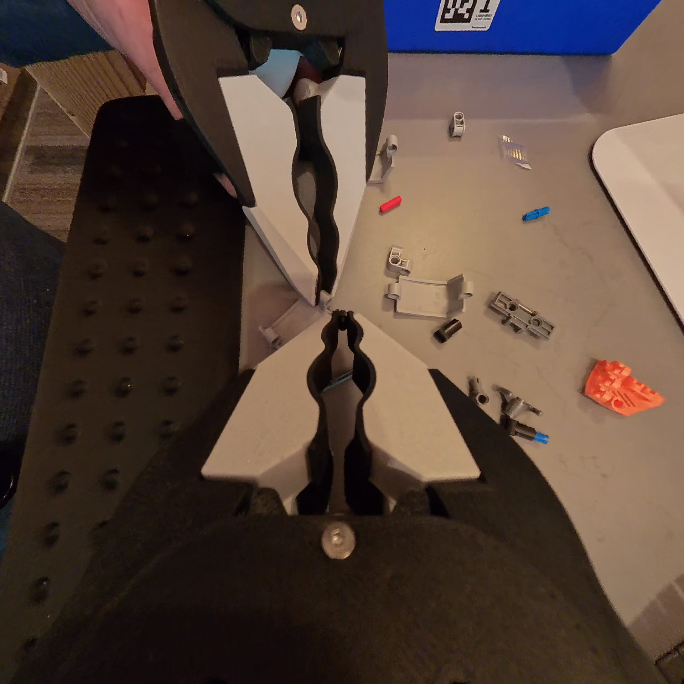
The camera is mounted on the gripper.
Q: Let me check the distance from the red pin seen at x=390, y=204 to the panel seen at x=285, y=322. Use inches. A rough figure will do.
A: 4 inches or so.
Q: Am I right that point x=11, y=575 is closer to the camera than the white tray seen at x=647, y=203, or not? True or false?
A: True.
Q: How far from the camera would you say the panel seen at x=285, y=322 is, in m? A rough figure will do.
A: That's 0.18 metres.
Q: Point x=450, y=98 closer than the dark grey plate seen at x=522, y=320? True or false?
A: False.
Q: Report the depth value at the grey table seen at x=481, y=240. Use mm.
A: Around 190 millimetres.
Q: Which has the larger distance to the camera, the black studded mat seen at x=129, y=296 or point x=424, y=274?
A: The more distant is point x=424, y=274.
